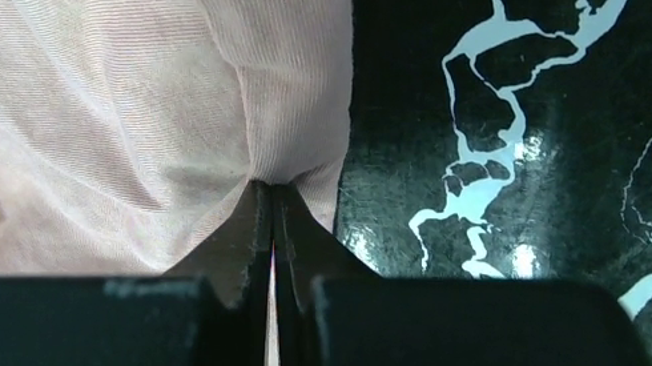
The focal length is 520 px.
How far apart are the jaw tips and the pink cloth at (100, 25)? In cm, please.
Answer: 6.3
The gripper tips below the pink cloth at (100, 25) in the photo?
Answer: yes
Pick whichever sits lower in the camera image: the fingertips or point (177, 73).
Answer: the fingertips
